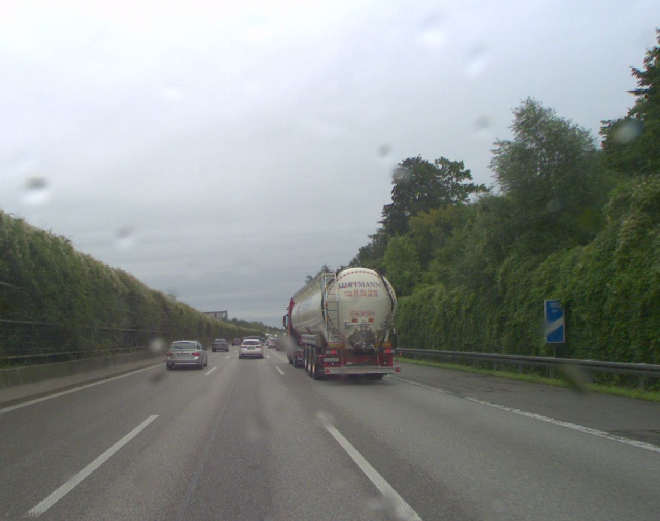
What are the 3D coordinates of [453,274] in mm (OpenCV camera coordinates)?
(6439, 915, 30412)

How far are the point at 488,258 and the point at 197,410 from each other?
1825cm

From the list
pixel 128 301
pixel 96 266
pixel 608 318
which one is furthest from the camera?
pixel 128 301

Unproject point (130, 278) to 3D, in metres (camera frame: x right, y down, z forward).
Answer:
(-10.96, 0.92, 27.14)

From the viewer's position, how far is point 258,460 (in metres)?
6.13

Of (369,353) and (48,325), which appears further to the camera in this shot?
(369,353)

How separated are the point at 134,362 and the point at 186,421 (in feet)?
57.6

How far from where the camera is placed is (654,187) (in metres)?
17.8

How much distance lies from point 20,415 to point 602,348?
17.8 m

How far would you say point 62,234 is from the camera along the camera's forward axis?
59.0 feet

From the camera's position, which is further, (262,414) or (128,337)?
(128,337)

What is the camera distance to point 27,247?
46.1 feet

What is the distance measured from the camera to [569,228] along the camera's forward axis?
2317 centimetres

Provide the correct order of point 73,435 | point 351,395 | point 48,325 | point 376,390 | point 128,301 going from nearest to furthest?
point 73,435, point 351,395, point 376,390, point 48,325, point 128,301

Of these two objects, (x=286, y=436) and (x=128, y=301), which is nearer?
(x=286, y=436)

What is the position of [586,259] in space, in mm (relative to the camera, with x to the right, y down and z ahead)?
(8166, 116, 19028)

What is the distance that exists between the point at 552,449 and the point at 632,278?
11.2 meters

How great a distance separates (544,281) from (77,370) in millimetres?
17551

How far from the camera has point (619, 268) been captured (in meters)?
17.7

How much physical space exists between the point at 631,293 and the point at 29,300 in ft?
58.7

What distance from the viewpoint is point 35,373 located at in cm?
1319

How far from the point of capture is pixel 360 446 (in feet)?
23.2

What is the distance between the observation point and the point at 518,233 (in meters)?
24.7
